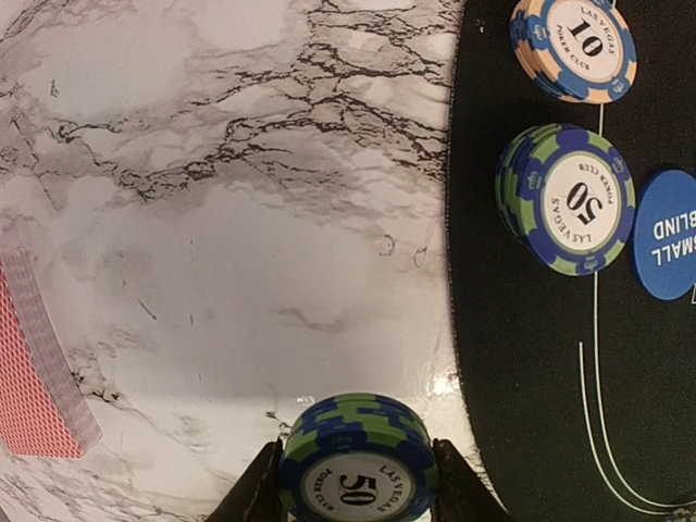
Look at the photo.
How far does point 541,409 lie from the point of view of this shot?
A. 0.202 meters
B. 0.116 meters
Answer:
B
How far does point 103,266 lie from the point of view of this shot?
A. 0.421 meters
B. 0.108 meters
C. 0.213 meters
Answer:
B
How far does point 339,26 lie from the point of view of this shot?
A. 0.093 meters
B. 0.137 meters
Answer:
A
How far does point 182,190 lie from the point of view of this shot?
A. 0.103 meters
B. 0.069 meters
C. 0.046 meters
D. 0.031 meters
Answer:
A
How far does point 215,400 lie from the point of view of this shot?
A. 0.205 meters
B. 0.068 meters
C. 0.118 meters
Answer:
C
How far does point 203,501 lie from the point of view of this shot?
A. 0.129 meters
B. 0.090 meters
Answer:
A
